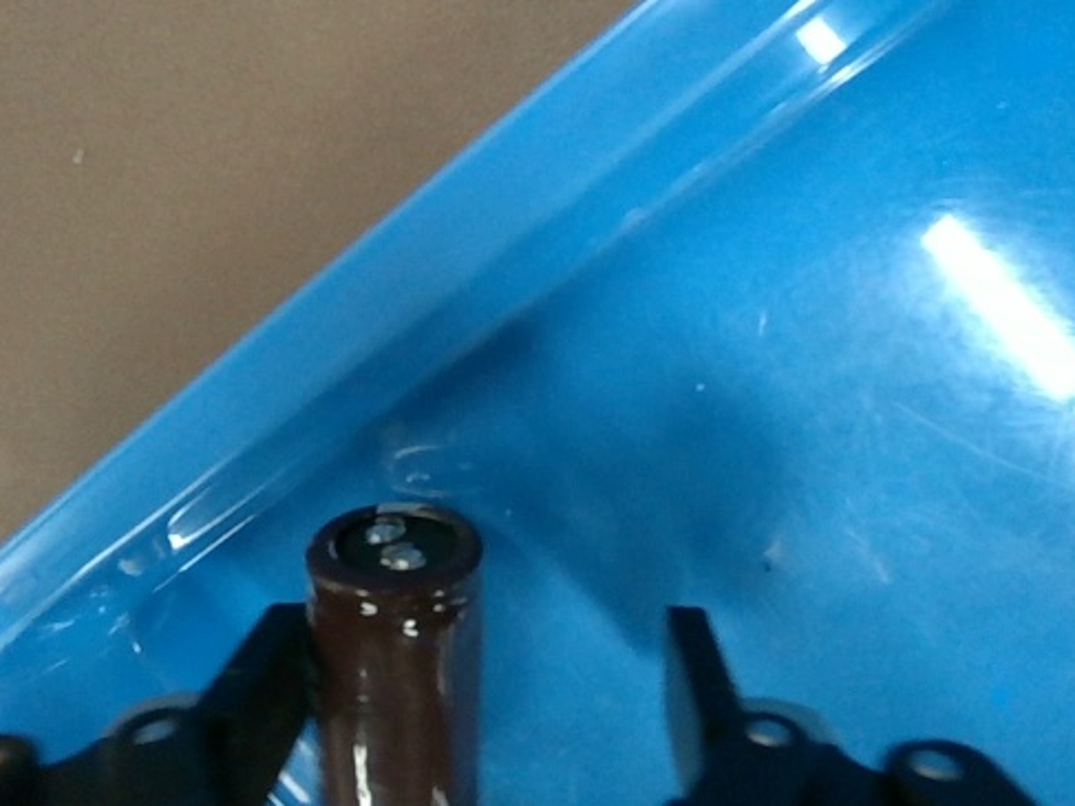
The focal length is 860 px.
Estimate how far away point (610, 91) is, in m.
0.103
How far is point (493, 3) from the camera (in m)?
0.133
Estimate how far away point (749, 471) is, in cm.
14.6
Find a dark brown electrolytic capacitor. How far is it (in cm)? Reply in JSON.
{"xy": [396, 614], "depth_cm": 12.0}
